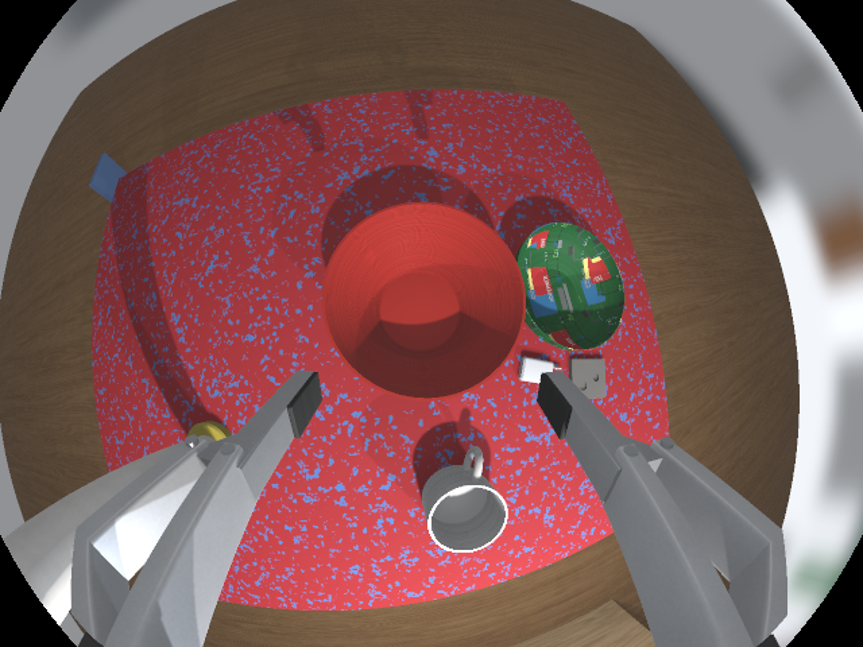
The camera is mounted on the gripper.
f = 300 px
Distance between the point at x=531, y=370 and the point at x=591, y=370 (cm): 10.5
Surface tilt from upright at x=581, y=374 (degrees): 89
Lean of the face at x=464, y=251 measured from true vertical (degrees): 32
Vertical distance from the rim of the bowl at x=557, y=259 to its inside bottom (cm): 6.1
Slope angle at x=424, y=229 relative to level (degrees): 59
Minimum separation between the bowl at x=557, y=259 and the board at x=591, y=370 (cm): 2.7
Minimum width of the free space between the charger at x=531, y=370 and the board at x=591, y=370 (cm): 1.7
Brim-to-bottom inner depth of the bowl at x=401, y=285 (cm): 8.6
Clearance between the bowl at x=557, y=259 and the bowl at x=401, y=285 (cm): 1.9
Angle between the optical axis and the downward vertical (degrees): 12
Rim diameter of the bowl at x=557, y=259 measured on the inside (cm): 17.4
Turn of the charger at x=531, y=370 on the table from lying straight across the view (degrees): 11
